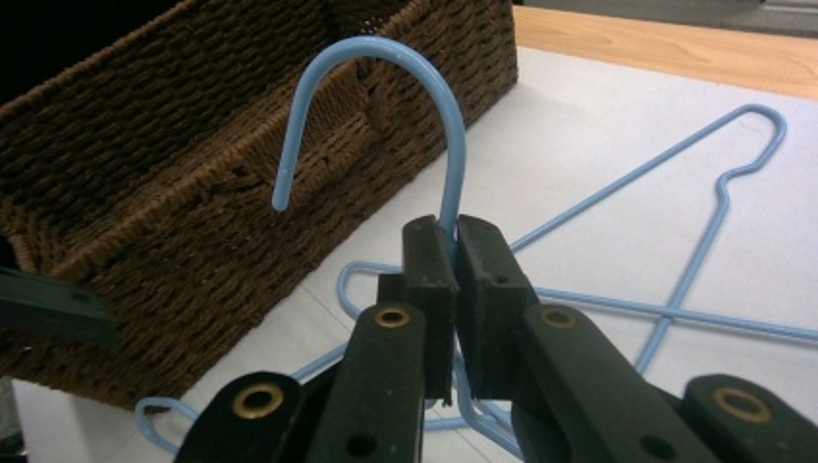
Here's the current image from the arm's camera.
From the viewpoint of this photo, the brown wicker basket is 424 mm away.
